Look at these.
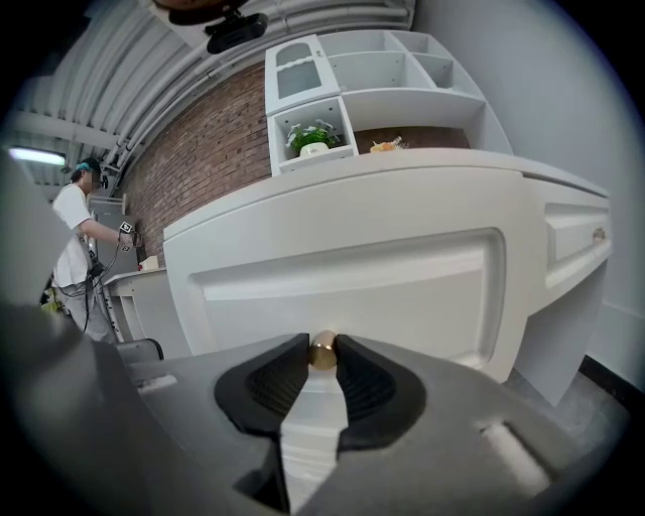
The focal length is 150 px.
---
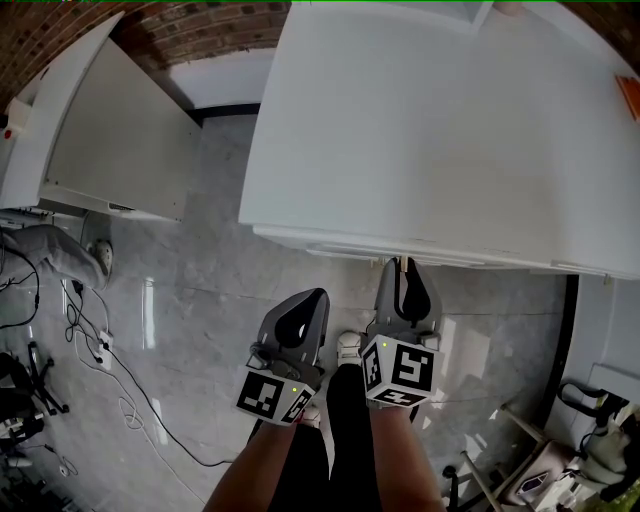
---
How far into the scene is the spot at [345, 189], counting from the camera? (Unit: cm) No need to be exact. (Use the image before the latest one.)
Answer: 10
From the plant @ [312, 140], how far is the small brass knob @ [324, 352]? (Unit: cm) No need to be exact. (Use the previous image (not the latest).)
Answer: 63
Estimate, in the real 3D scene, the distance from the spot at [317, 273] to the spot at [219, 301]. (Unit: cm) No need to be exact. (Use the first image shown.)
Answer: 11
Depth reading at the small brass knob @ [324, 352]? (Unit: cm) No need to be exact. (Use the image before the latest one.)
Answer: 10
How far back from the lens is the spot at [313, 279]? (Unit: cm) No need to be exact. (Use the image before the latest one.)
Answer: 11
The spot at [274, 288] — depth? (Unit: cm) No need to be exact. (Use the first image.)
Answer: 12
